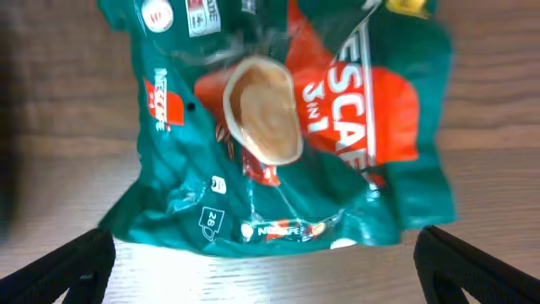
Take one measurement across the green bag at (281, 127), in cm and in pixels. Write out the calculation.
Real size ≈ 21.0 cm
Endpoints: (140, 128), (436, 127)
Size in pixels = sqrt((436 - 140)^2 + (128 - 127)^2) = 296 px
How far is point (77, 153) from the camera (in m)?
0.23
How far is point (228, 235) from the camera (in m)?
0.16
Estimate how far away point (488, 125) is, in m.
0.23
